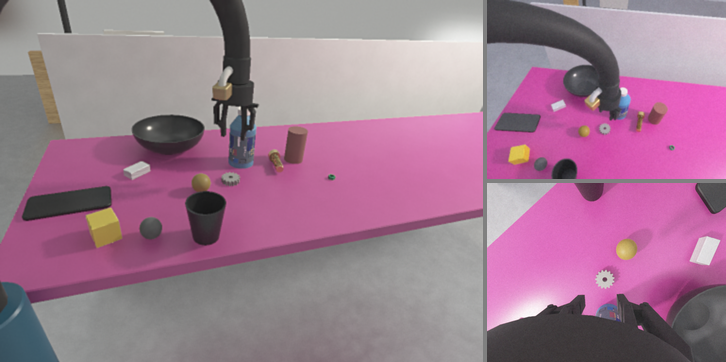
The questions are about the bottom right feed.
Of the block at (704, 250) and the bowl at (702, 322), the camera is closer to the block.
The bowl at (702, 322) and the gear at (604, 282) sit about 26.3 cm from each other.
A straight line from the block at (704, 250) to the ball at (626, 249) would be 16.8 cm long.
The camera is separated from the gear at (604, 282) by 20.6 cm.
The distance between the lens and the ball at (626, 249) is 16.5 cm.
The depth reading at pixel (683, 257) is 20.7 cm.
